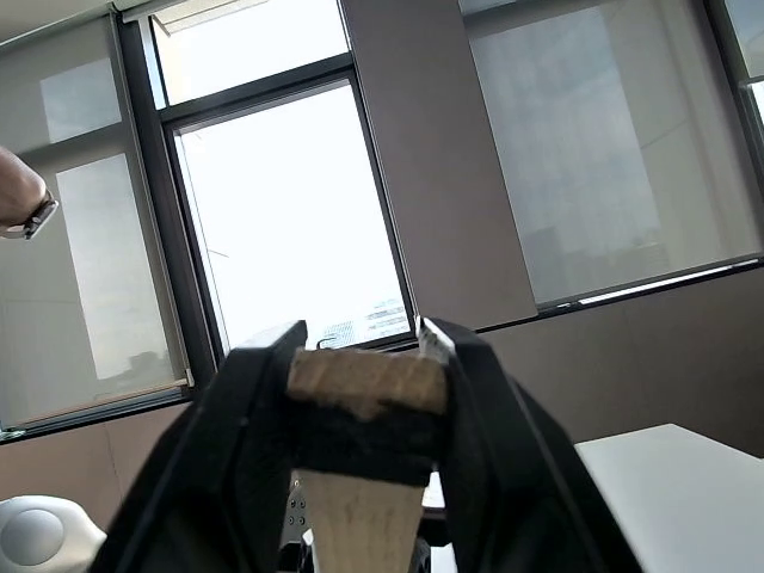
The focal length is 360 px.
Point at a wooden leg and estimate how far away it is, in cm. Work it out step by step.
Location: (355, 525)
Edge pixels: (307, 521), (419, 521)
Size in pixels = 419 - 307 = 112 px
Physical size ~ 2.9 cm
Depth = focal length * physical size / size in pixels = 360 * 2.9 / 112 = 9.3 cm
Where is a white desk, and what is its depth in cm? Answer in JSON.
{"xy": [673, 458], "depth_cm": 64.0}
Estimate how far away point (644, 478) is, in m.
0.608
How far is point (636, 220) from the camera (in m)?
1.497
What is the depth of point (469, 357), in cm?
7.1
